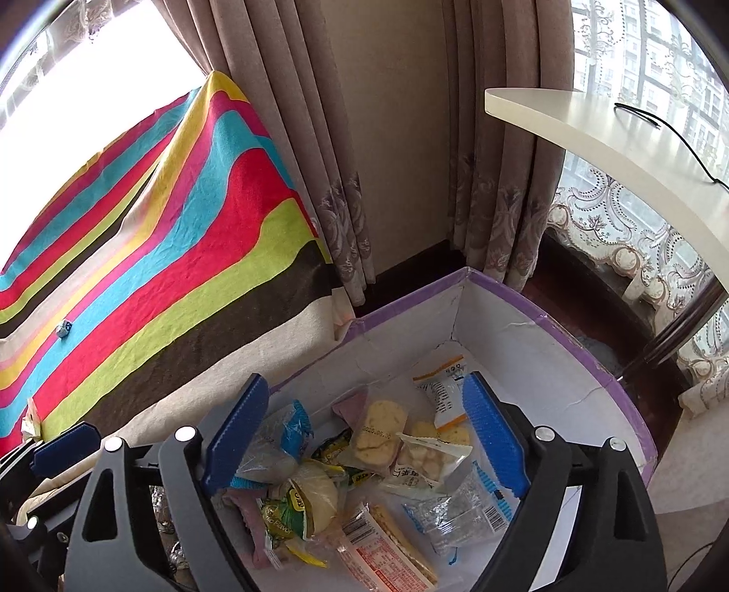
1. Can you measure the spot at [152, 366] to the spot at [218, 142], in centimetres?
Close to 22 cm.
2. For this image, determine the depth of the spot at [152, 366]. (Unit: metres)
It's roughly 0.18 m from the lens.
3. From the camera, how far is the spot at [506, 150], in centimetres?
I'd say 46 cm.
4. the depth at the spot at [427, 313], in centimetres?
24 cm, roughly.
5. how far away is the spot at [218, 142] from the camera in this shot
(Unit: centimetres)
Estimated at 22 cm.
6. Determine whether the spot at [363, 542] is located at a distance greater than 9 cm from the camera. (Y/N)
Y
